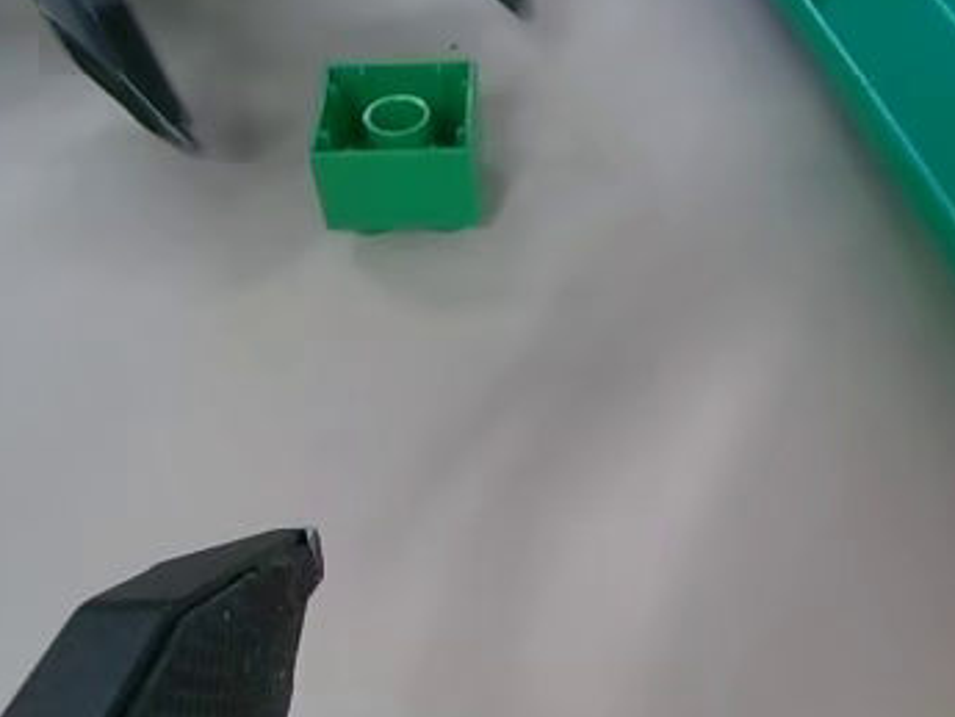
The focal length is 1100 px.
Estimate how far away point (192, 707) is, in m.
0.074
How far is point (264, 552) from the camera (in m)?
0.091
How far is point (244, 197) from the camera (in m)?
0.251
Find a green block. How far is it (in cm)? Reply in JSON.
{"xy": [397, 134], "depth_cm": 22.3}
